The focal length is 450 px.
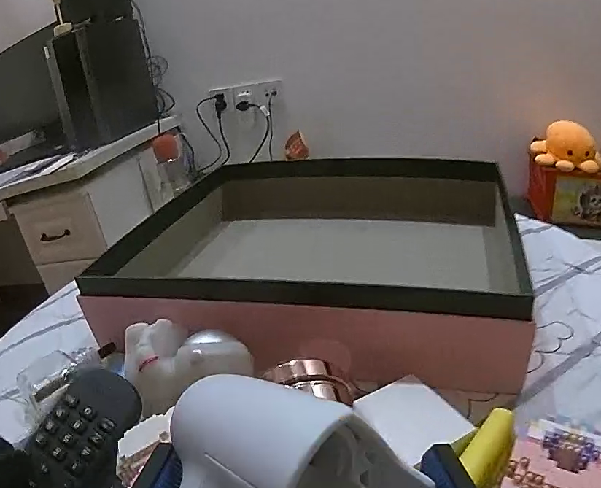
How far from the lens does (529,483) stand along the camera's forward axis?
13.5cm

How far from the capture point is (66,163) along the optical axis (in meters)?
1.025

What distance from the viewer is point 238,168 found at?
452 millimetres

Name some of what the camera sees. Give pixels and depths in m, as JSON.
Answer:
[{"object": "open box", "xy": [310, 327], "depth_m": 0.225}, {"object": "white box", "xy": [411, 414], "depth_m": 0.179}, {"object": "remote", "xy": [68, 451], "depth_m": 0.174}, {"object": "pink block model", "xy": [564, 474], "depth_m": 0.132}]

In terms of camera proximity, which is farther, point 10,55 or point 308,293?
point 10,55

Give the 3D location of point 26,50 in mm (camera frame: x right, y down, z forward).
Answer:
(-924, -727, 1253)

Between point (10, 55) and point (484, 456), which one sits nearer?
point (484, 456)

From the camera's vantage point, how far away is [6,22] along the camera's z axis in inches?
54.05

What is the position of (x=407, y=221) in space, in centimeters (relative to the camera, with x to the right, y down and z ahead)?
(9.6, -2.2, 40.3)

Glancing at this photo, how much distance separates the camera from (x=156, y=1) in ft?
4.126

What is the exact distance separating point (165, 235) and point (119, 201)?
848mm

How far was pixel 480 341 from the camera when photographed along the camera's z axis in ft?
0.648

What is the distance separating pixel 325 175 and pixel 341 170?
16 millimetres

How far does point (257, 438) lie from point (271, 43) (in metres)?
1.343

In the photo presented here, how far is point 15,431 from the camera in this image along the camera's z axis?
0.220 metres

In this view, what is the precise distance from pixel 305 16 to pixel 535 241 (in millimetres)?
1097

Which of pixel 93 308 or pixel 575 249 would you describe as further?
pixel 575 249

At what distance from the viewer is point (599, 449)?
0.140m
